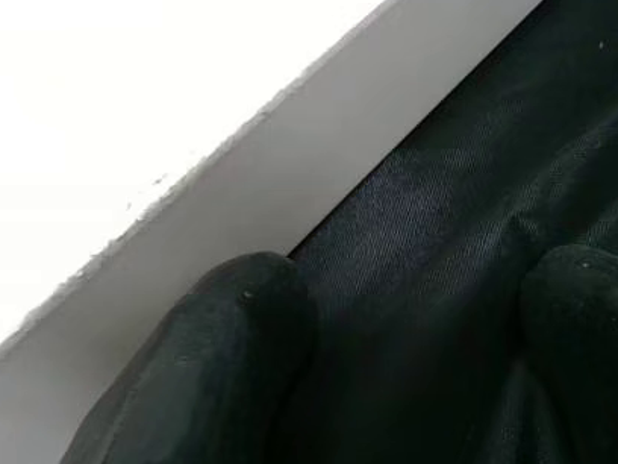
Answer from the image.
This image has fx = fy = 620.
| spatial distance the point at <465, 357> to the point at <317, 329> (m) | 0.024 |
| the point at <465, 357> range from camera (m) | 0.097 |
| distance camera to the point at <349, 388> (m) | 0.098 |
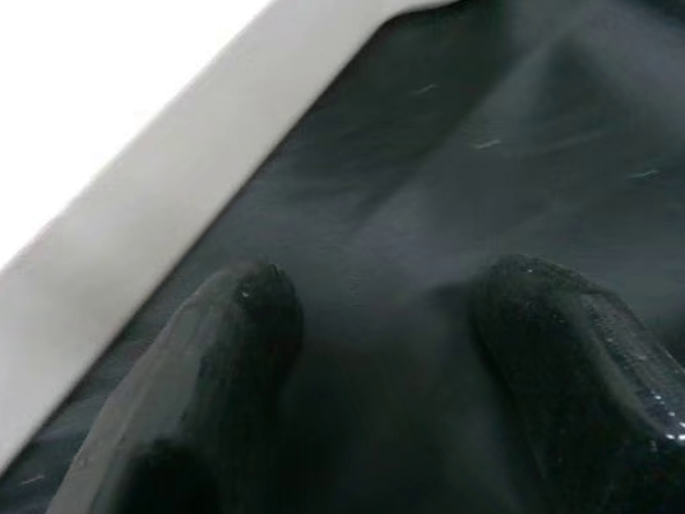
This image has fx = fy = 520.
| spatial distance the point at <524, 64> to the point at <542, 105> (m) | 0.013 |
| the point at <524, 64> range from camera (m) | 0.128 |
| distance camera to the point at <111, 272> (m) | 0.092 |
